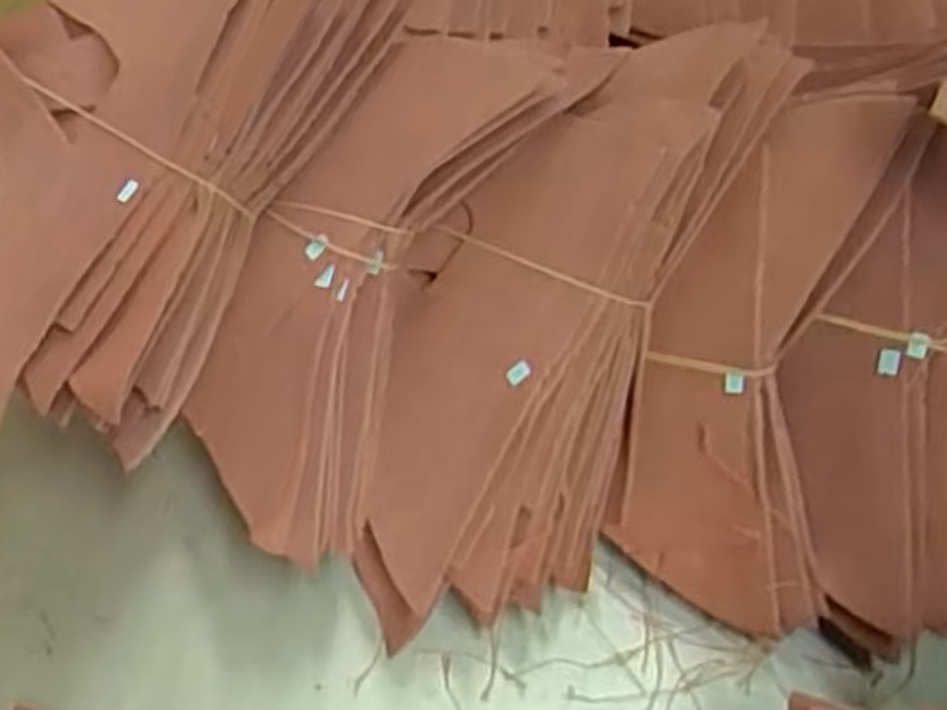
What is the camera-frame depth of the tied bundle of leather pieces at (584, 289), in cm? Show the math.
Opposite edges: (661, 40), (400, 645)
True span across the line of sight ≈ 21.6 cm
Span in pixels = √((661 - 400)² + (645 - 40)²) = 659 px
Focal length ≈ 1090 px
Distance = focal length × true span / span in pixels = 1090 × 21.6 / 659 = 35.7 cm
